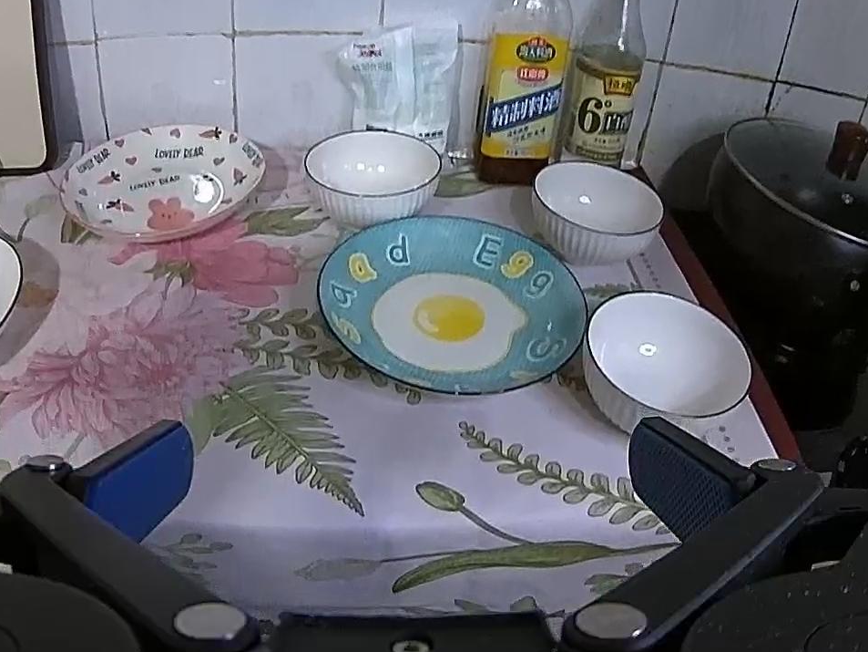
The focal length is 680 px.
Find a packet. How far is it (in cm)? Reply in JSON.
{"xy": [401, 70], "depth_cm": 64.4}
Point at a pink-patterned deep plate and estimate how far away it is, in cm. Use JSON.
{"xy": [158, 181], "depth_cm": 64.2}
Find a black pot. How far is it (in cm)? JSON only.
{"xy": [826, 227], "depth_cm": 48.4}
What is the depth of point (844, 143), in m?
0.54
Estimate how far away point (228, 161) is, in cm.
66.2
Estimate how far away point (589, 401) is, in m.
0.46
